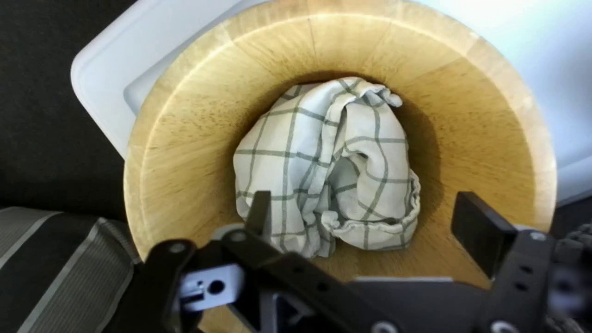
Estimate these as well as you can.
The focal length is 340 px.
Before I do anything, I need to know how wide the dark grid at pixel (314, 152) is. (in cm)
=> approximately 16.1cm
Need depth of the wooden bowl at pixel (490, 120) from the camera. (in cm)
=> approximately 23.7cm
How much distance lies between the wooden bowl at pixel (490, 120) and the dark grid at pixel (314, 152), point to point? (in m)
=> approximately 0.138m
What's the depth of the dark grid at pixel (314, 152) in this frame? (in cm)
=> approximately 30.3cm
